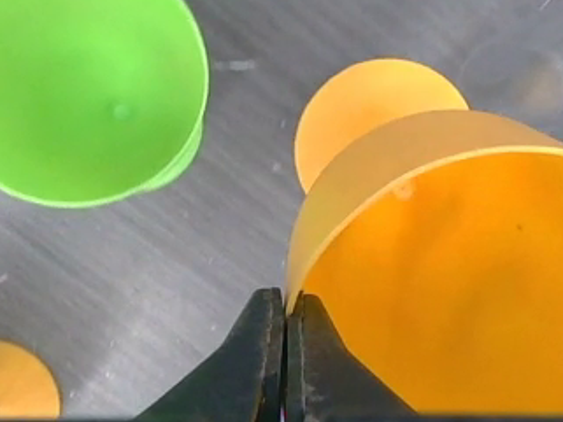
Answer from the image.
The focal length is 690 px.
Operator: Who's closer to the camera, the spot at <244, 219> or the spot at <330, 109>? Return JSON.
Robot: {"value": "spot at <330, 109>"}
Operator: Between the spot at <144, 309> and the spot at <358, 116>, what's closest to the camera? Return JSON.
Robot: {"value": "spot at <358, 116>"}
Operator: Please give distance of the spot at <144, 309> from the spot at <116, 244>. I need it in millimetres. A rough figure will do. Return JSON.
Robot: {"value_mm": 39}
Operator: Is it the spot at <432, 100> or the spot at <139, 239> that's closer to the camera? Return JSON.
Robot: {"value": "spot at <432, 100>"}
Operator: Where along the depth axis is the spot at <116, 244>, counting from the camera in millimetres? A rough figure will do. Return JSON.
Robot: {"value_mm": 380}
